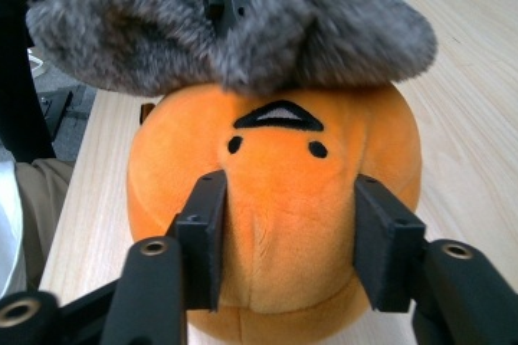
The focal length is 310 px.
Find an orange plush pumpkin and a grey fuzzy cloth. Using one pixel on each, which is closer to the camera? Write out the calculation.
Orange plush pumpkin: at (291, 141), depth ≈ 9.2 cm
Grey fuzzy cloth: at (141, 46), depth ≈ 12.8 cm
Comparison: 9.2 < 12.8
Closer to the camera: orange plush pumpkin
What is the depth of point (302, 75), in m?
0.097
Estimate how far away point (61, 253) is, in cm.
17.1
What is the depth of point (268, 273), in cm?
8.0
